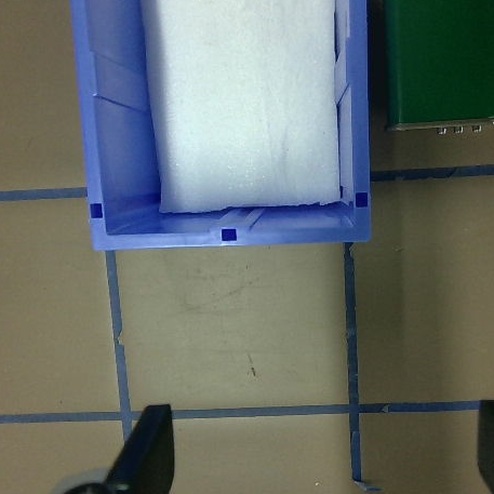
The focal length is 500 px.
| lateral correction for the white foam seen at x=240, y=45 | left |
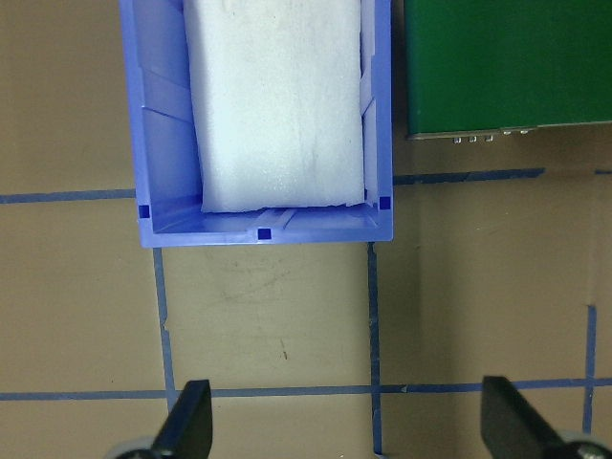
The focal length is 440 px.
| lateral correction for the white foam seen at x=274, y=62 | left |
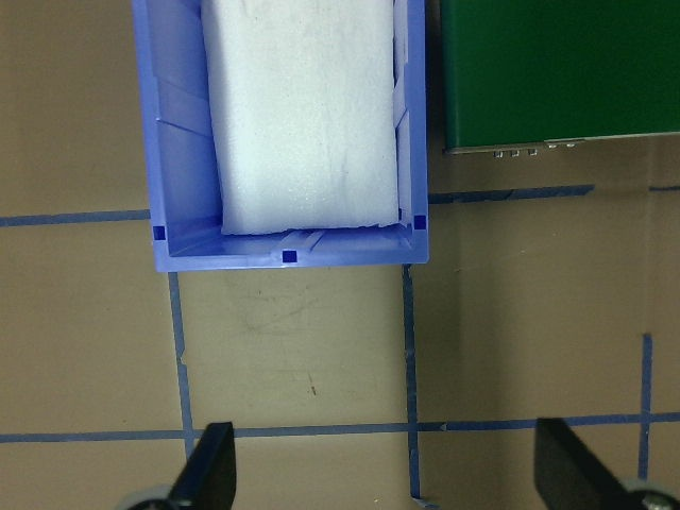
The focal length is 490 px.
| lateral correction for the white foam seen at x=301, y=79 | left |
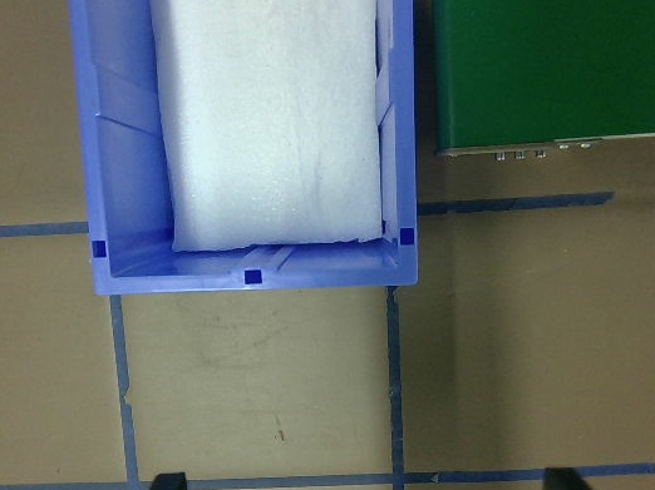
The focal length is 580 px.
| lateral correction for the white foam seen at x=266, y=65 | left |
